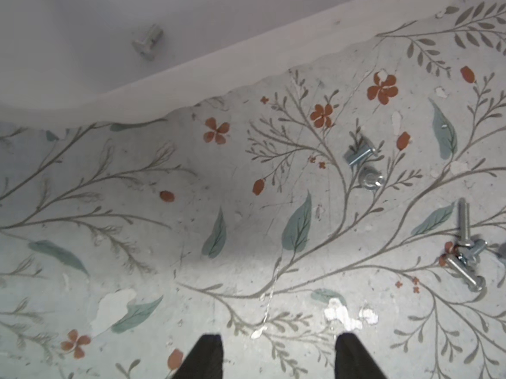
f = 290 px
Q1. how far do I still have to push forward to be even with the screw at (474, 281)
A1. The screw at (474, 281) is 2.2 inches ahead.

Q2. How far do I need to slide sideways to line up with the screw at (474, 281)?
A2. It comes to 4.0 inches to the right.

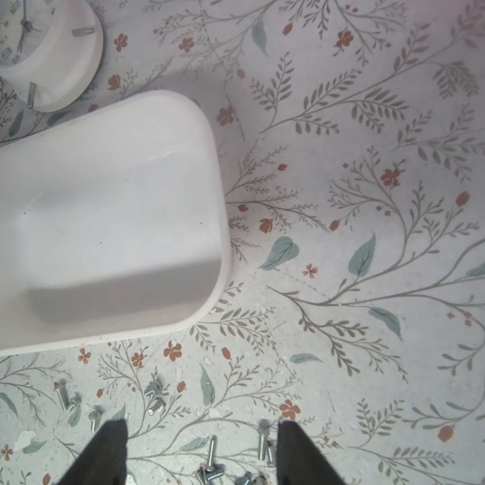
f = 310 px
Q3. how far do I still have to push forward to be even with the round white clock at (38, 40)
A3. The round white clock at (38, 40) is 10.9 inches ahead.

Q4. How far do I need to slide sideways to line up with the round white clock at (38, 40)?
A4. It comes to 6.0 inches to the left.

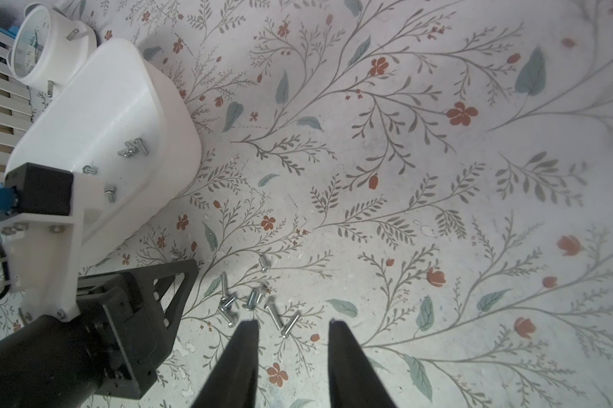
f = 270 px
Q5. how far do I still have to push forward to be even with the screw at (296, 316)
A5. The screw at (296, 316) is 3.8 inches ahead.

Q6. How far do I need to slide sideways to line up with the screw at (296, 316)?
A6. It comes to 0.1 inches to the right.

